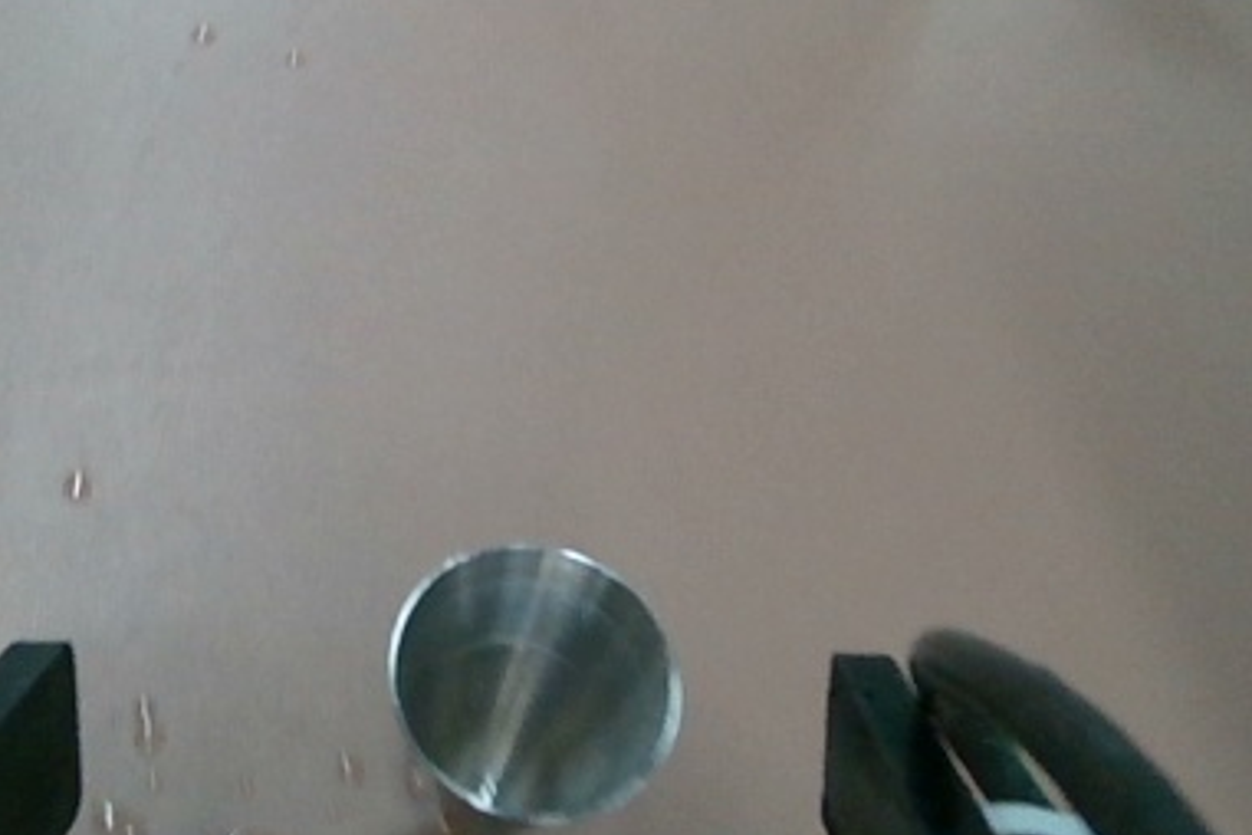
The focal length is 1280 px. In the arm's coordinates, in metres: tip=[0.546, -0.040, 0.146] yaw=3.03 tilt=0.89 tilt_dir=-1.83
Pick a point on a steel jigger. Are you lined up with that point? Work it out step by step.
Steel jigger: pixel (530, 682)
Spot straight below the gripper: below the image
Gap right in the image ≈ 0.020 m
Gap up in the image ≈ 0.031 m
Image right, in the arm's axes = (cos(yaw), sin(yaw)) = (cos(3.03), sin(3.03)) = (-0.994, 0.111)
Image up, in the arm's axes = (-sin(yaw), cos(yaw)) = (-0.111, -0.994)
Move = gap right * image right + gap up * image up = 0.020 * (-0.994, 0.111) + 0.031 * (-0.111, -0.994) = (-0.023, -0.029) m
Target = tip + move = (0.546, -0.040) + (-0.023, -0.029) = (0.523, -0.069) m
Length of the move = sqrt((-0.023)^2 + (-0.029)^2) = 0.037 m
Lined up (within 0.02 m)? 0.037 >= 0.02, so no
